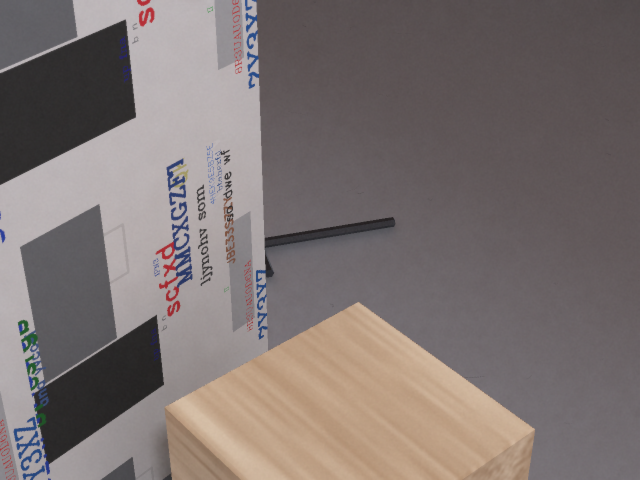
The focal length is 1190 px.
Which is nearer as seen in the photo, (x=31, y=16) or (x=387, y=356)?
(x=31, y=16)

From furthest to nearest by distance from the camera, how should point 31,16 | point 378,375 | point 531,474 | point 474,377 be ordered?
point 474,377
point 531,474
point 378,375
point 31,16

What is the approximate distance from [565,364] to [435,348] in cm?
3.9

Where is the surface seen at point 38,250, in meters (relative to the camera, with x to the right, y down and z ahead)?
(-0.059, 0.002, 0.247)

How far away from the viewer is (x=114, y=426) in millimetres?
291

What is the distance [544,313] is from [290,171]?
0.116 metres

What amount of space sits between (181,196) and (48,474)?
7.2cm

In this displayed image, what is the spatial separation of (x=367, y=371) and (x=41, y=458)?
0.078m

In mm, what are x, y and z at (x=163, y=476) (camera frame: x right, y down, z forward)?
(-41, 63, 315)

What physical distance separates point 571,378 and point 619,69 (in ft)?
0.655

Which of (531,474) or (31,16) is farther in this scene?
(531,474)

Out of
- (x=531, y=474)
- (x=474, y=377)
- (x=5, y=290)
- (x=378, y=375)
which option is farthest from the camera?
(x=474, y=377)

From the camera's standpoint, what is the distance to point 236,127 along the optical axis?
28.1 centimetres

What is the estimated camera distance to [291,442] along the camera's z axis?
0.818ft

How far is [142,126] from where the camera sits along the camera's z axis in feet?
0.841

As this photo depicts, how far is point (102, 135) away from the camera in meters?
0.248

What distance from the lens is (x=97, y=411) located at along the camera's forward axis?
0.929 feet

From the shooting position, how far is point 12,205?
23.7cm

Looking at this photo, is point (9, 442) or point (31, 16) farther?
point (9, 442)

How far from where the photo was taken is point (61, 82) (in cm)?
23.4

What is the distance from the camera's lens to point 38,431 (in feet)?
0.885

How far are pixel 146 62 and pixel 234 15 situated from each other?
26 mm

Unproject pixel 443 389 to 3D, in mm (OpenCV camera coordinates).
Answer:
(27, 33, 262)
